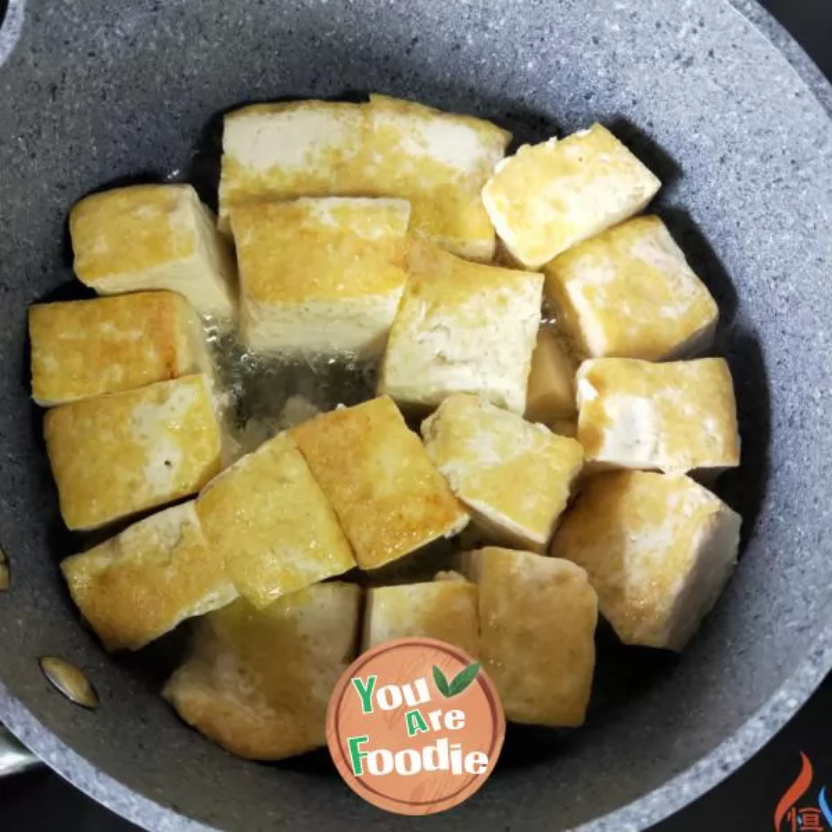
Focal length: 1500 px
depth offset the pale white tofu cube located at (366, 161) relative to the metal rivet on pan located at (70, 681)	5 centimetres
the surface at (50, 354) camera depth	32 centimetres
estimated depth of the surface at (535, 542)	32 centimetres
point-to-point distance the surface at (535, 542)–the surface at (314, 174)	10 centimetres
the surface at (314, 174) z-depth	34 centimetres
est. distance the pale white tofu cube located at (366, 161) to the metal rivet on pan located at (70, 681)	13 centimetres
